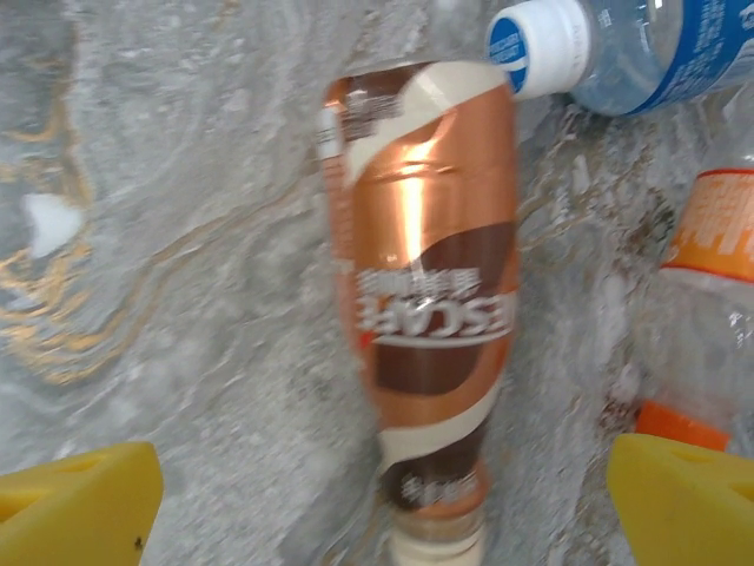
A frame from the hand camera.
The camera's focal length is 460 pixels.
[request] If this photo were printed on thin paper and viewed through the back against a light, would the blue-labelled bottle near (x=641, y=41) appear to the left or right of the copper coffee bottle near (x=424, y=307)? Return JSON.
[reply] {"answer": "left"}
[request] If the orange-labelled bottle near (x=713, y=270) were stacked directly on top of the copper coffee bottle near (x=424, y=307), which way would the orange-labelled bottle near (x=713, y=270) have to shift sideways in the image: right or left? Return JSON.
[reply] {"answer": "left"}
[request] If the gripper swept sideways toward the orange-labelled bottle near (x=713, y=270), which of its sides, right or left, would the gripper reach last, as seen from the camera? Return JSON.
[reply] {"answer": "right"}
